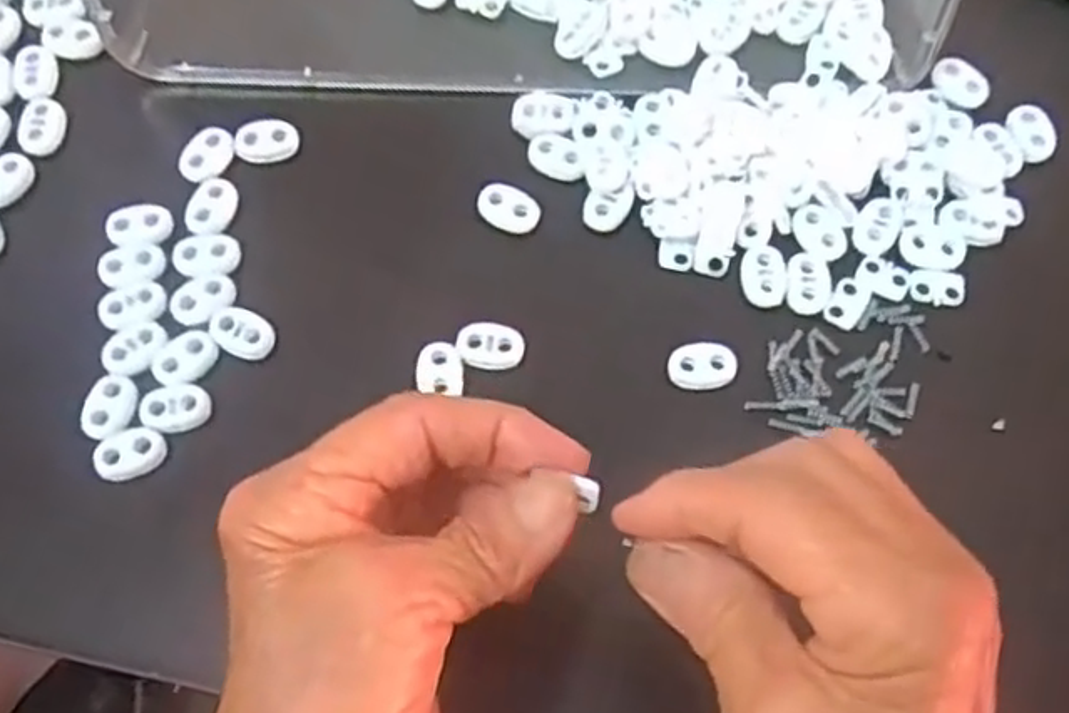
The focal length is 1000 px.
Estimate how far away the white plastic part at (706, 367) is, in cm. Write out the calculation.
Edges: (666, 367), (738, 367)
True size ≈ 2.4 cm
Size in the image = 738 − 666 = 72 px
Distance from the camera = focal length × true size ÷ size in the image = 1000 × 2.4 ÷ 72 = 33.3 cm
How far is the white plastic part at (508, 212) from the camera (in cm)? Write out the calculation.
Edges: (477, 195), (538, 223)
True size ≈ 2.4 cm
Size in the image = √((538 − 477)² + (223 − 195)²) = 67 px
Distance from the camera = focal length × true size ÷ size in the image = 1000 × 2.4 ÷ 67 = 35.8 cm
